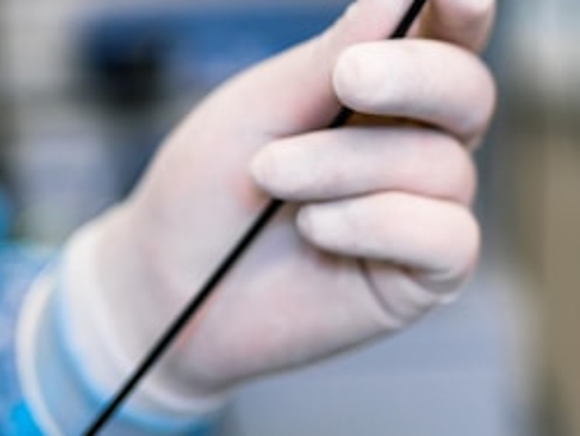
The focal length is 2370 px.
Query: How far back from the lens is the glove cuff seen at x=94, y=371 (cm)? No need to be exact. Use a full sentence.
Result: The estimated depth of the glove cuff seen at x=94, y=371 from the camera is 60 centimetres.
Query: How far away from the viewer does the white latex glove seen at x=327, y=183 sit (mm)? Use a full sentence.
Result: From the lens, the white latex glove seen at x=327, y=183 is about 529 millimetres away.
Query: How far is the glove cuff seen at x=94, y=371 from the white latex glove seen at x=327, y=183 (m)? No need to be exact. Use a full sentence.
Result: In the real scene, the glove cuff seen at x=94, y=371 and the white latex glove seen at x=327, y=183 are separated by 0.10 metres, point to point.
